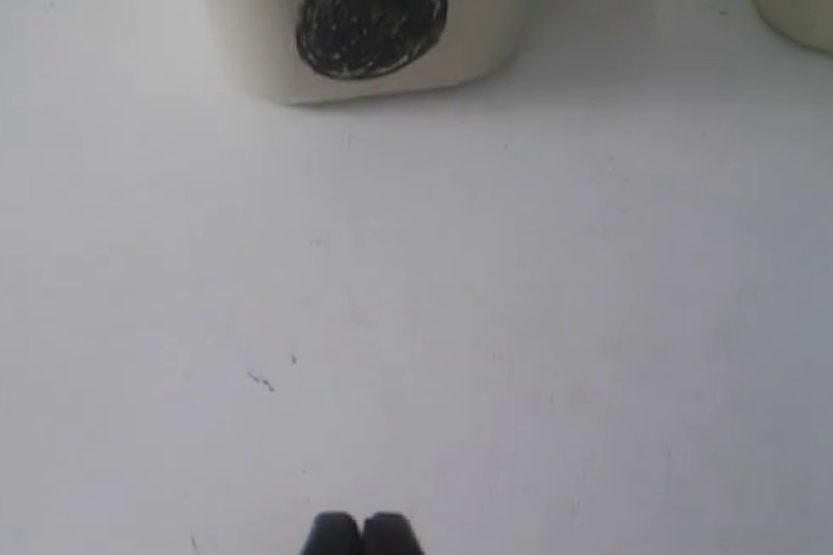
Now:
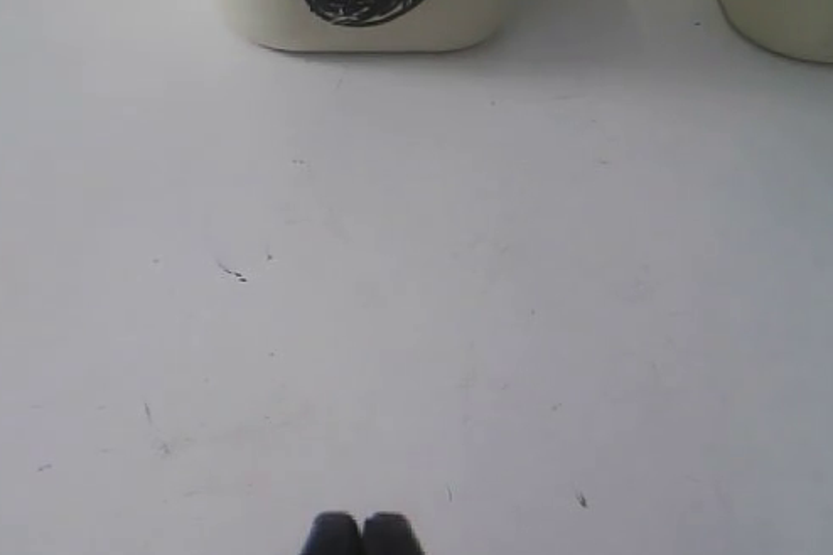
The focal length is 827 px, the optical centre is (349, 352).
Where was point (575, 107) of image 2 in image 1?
[593, 142]
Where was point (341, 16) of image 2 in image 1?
[346, 72]
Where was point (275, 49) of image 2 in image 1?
[282, 104]
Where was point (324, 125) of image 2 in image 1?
[338, 195]
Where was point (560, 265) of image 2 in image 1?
[577, 350]
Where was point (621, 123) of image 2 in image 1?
[641, 160]
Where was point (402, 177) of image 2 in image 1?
[417, 254]
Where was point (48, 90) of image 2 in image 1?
[65, 180]
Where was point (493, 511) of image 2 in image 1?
out of view
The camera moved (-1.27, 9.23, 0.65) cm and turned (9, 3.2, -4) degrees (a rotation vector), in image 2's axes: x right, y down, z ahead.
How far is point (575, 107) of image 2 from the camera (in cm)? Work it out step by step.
Match in image 1: (593, 142)
Lens distortion: small
Without the rotation = (593, 142) rotated by (-9, -3.2, 4) degrees = (547, 293)
Parallax in y = 293 - 107 = 186 px
Pixels from centre = 293 - 352 = -59 px
Depth = (focal length × move down - pixels from centre × move ahead) / parallax = (827 × 9.23 - (-59) × 0.65) / 186 = (7633.21 - (-38.35)) / 186 = 7671.56 / 186 = 41.2 cm
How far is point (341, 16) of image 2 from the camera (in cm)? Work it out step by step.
Match in image 1: (346, 72)
Lens distortion: small
Without the rotation = (346, 72) rotated by (-9, -3.2, 4) degrees = (315, 209)
Parallax in y = 209 - 16 = 193 px
Pixels from centre = 209 - 352 = -143 px
Depth = (focal length × move down - pixels from centre × move ahead) / parallax = (827 × 9.23 - (-143) × 0.65) / 193 = (7633.21 - (-92.95)) / 193 = 7726.16 / 193 = 40.0 cm
